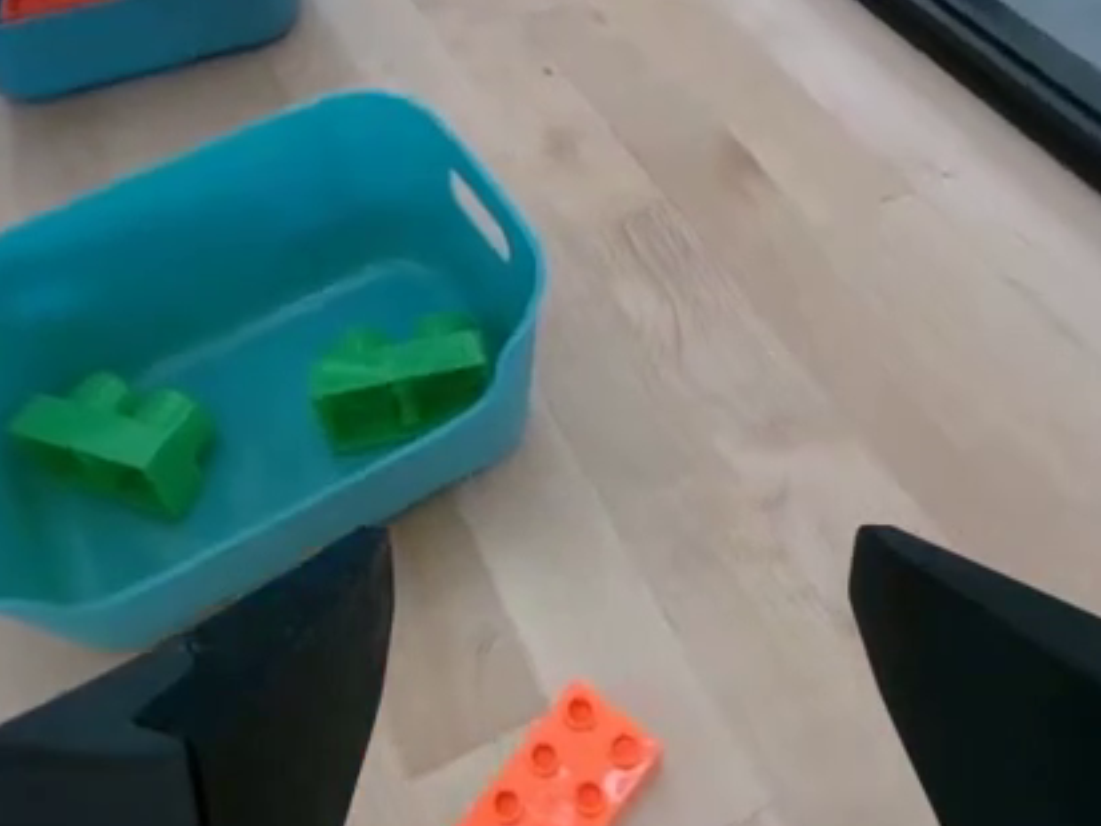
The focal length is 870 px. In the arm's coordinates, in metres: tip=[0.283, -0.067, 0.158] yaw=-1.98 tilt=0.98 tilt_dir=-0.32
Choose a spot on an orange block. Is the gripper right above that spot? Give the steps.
Orange block: at (550, 787)
Going straight down, the gripper lands at: (652, 820)
Gap right in the image: about -0.027 m
Gap up in the image: about 0.005 m
Image right, in the arm's axes = (cos(yaw), sin(yaw)) = (cos(-1.98), sin(-1.98)) = (-0.398, -0.917)
Image up, in the arm's axes = (-sin(yaw), cos(yaw)) = (0.917, -0.398)
Move = gap right * image right + gap up * image up = -0.027 * (-0.398, -0.917) + 0.005 * (0.917, -0.398) = (0.015, 0.023) m
New position = tip + move = (0.283, -0.067) + (0.015, 0.023) = (0.298, -0.044) m
Length of the move = sqrt(0.015^2 + 0.023^2) = 0.027 m
Lined up (within 0.02 m)? 0.027 >= 0.02, so no
